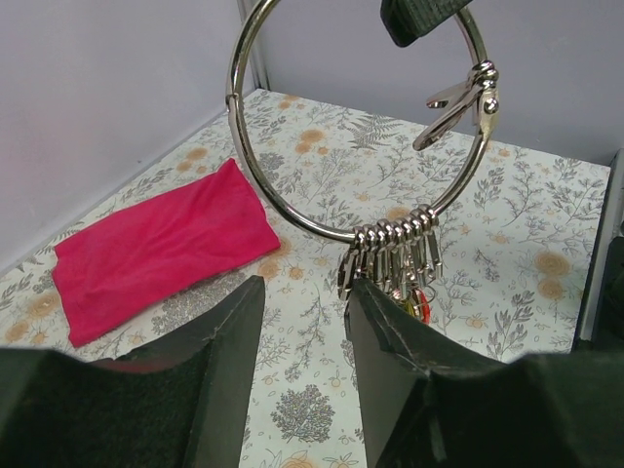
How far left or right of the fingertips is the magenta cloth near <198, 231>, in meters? left: 0.163 meters
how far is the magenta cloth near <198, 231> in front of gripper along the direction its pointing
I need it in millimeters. about 278 millimeters
